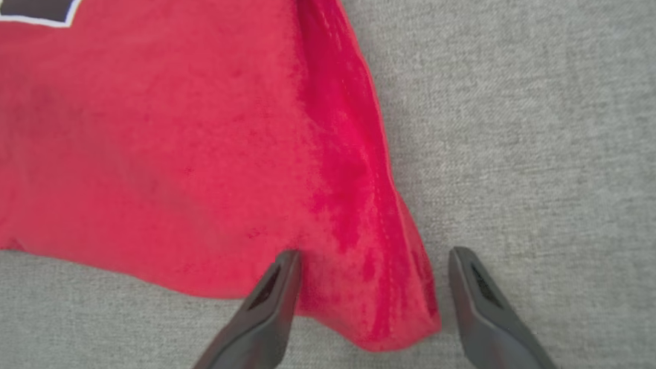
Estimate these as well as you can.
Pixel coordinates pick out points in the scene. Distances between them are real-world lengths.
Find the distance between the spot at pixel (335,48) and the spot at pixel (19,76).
121 mm.
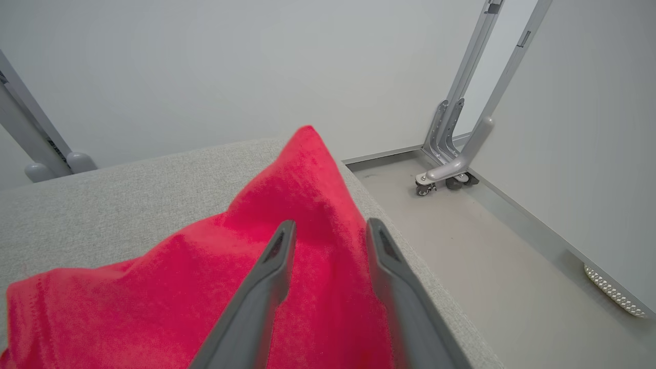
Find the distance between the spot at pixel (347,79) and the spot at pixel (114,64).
482 mm.
